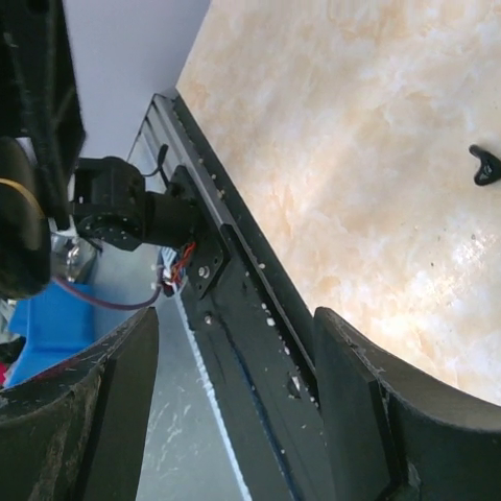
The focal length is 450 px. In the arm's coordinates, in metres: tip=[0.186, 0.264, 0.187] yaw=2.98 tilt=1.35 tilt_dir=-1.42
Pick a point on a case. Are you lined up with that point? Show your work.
Case: at (0, 221)
Going straight down, the gripper lands at: (496, 351)
Gap right in the picture ≈ -0.010 m
Gap up in the picture ≈ 0.019 m
Picture right, in the arm's axes = (cos(yaw), sin(yaw)) = (cos(2.98), sin(2.98)) = (-0.987, 0.161)
Picture up, in the arm's axes = (-sin(yaw), cos(yaw)) = (-0.161, -0.987)
Move = gap right × picture right + gap up × picture up = -0.010 × (-0.987, 0.161) + 0.019 × (-0.161, -0.987) = (0.007, -0.020) m
Goal = tip + move = (0.186, 0.264) + (0.007, -0.020) = (0.193, 0.244) m
Distance to move = √(0.007² + (-0.020)²) = 0.021 m
Lined up (within 0.02 m)? 0.021 ≥ 0.02, so no
